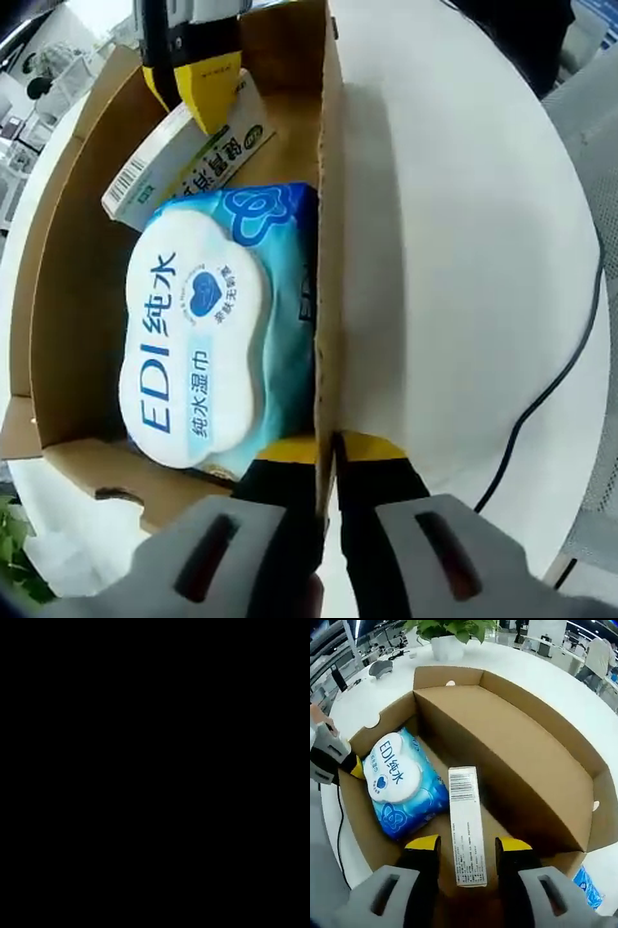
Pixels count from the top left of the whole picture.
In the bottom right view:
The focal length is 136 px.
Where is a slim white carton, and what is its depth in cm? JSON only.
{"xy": [467, 825], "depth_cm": 11.2}
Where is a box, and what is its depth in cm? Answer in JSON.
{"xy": [505, 742], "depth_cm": 12.5}
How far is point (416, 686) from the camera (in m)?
0.16
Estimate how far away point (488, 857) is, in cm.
15.3
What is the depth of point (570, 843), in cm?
8.3
